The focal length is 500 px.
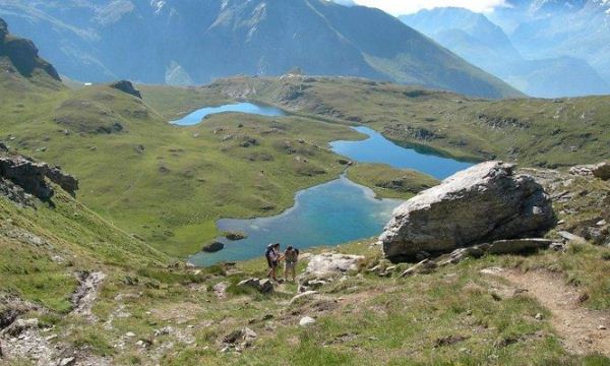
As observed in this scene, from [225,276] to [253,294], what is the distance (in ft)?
34.3

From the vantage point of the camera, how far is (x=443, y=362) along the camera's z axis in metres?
18.8

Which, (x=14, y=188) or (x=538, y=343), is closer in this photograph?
(x=538, y=343)

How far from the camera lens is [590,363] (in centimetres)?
1709

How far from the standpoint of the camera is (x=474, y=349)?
19.9 metres

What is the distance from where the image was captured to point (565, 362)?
1730cm

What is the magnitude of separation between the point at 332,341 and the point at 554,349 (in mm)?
9683

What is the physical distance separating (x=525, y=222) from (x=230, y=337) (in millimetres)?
23303

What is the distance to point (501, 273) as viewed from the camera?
30.6 meters

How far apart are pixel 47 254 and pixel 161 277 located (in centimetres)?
973

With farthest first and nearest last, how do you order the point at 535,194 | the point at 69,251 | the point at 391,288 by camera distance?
the point at 69,251 → the point at 535,194 → the point at 391,288

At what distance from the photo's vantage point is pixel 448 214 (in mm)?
38188

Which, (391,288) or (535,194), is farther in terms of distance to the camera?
(535,194)

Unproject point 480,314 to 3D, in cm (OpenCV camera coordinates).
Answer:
(838, 629, 2386)

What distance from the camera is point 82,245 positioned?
59.5m

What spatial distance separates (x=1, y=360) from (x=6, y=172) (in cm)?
4973

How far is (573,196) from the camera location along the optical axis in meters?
42.6

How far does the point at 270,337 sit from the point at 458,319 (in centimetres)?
935

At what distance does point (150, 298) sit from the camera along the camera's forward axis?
37750mm

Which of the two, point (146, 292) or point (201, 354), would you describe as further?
point (146, 292)

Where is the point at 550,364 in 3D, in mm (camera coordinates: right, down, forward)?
(8586, 6346, 17469)

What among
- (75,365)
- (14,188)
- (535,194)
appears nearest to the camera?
(75,365)

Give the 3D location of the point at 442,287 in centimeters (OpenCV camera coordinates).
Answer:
(802, 607, 2908)
